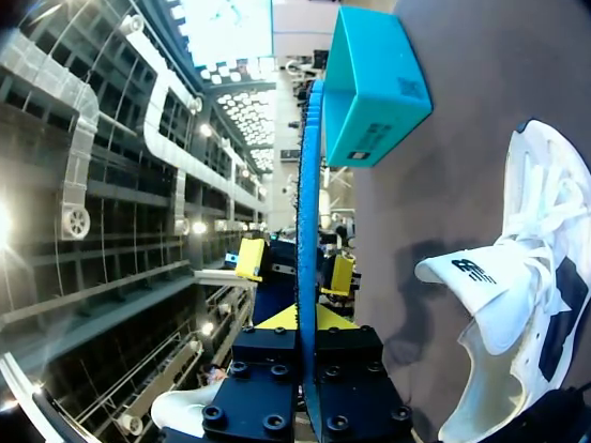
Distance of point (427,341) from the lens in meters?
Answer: ~0.32 metres
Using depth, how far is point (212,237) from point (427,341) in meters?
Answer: ~7.93 metres
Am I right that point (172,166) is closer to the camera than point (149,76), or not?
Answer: no
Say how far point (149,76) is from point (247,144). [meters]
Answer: ~4.49 metres
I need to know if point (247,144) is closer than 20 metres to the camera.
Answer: yes
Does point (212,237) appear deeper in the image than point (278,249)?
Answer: yes
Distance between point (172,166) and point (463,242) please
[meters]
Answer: ~6.56 metres
